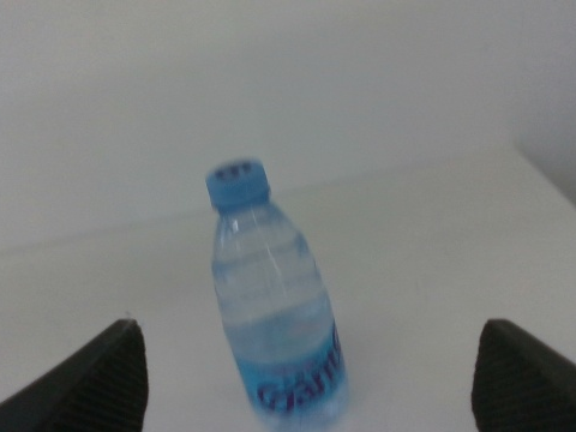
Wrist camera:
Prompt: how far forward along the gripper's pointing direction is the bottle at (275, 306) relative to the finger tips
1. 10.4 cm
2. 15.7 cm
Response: 2. 15.7 cm

